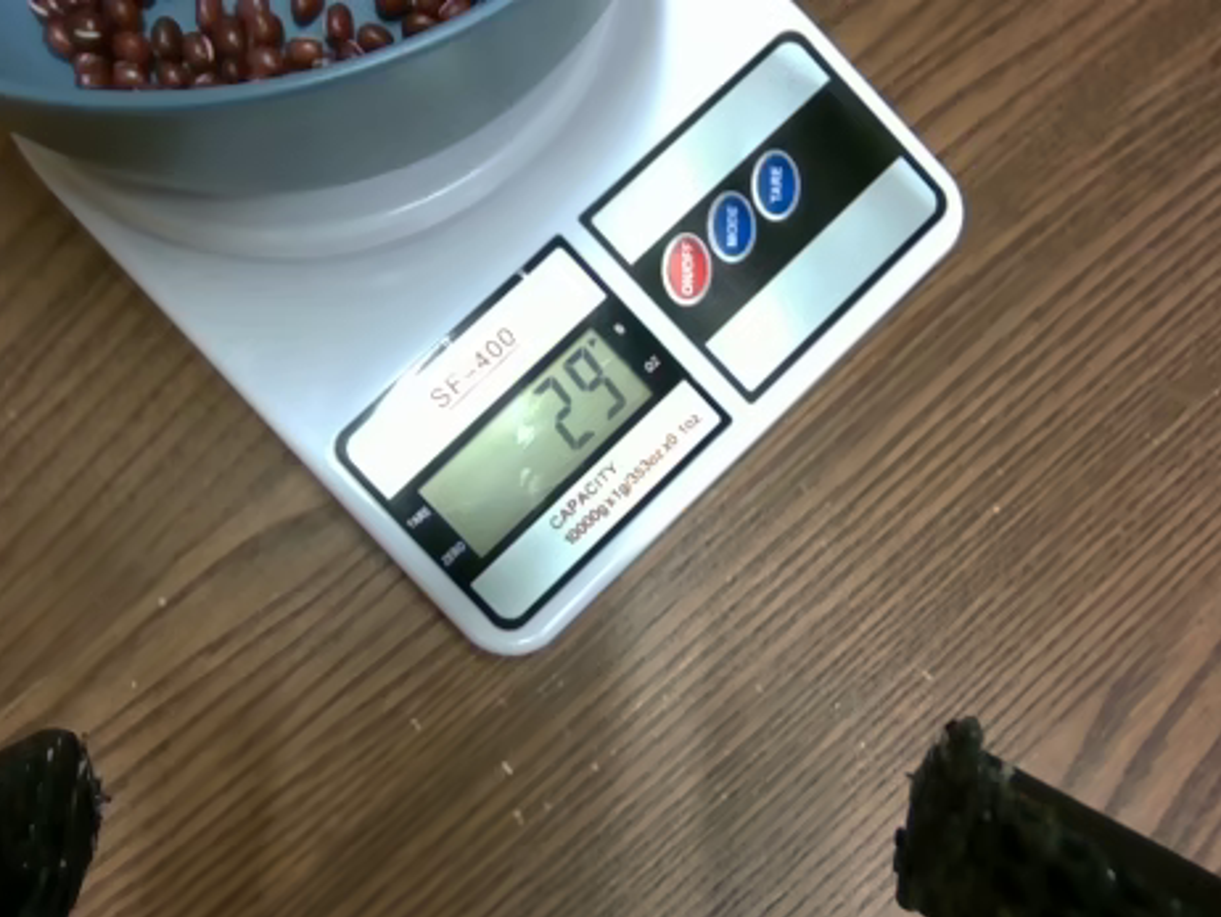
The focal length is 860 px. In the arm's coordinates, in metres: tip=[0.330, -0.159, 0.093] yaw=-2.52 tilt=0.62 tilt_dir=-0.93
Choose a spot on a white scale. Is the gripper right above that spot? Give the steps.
White scale: at (521, 326)
Where the gripper would land: (516, 699)
Offset right in the picture ≈ 0.000 m
Offset up in the picture ≈ 0.080 m
Picture right, in the arm's axes = (cos(yaw), sin(yaw)) = (cos(-2.52), sin(-2.52)) = (-0.813, -0.582)
Picture up, in the arm's axes = (-sin(yaw), cos(yaw)) = (0.582, -0.813)
Move = offset right × picture right + offset up × picture up = 0.000 × (-0.813, -0.582) + 0.080 × (0.582, -0.813) = (0.047, -0.065) m
New position = tip + move = (0.330, -0.159) + (0.047, -0.065) = (0.377, -0.224) m
Distance to move = √(0.047² + (-0.065)²) = 0.080 m
Lined up (within 0.02 m)? 0.080 ≥ 0.02, so no
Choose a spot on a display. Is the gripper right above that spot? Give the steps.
Display: at (574, 408)
Where the gripper would land: (516, 699)
Offset right in the picture ≈ 0.012 m
Offset up in the picture ≈ 0.063 m
Picture right, in the arm's axes = (cos(yaw), sin(yaw)) = (cos(-2.52), sin(-2.52)) = (-0.813, -0.582)
Picture up, in the arm's axes = (-sin(yaw), cos(yaw)) = (0.582, -0.813)
Move = offset right × picture right + offset up × picture up = 0.012 × (-0.813, -0.582) + 0.063 × (0.582, -0.813) = (0.027, -0.058) m
New position = tip + move = (0.330, -0.159) + (0.027, -0.058) = (0.357, -0.217) m
Distance to move = √(0.027² + (-0.058)²) = 0.064 m
Lined up (within 0.02 m)? 0.064 ≥ 0.02, so no
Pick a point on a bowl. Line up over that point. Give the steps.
Bowl: at (339, 122)
Where the gripper would land: (516, 699)
Offset right in the picture ≈ -0.025 m
Offset up in the picture ≈ 0.087 m
Picture right, in the arm's axes = (cos(yaw), sin(yaw)) = (cos(-2.52), sin(-2.52)) = (-0.813, -0.582)
Picture up, in the arm's axes = (-sin(yaw), cos(yaw)) = (0.582, -0.813)
Move = offset right × picture right + offset up × picture up = -0.025 × (-0.813, -0.582) + 0.087 × (0.582, -0.813) = (0.071, -0.056) m
New position = tip + move = (0.330, -0.159) + (0.071, -0.056) = (0.401, -0.215) m
Distance to move = √(0.071² + (-0.056)²) = 0.090 m
Lined up before moving (within 0.02 m)? 0.090 ≥ 0.02, so no
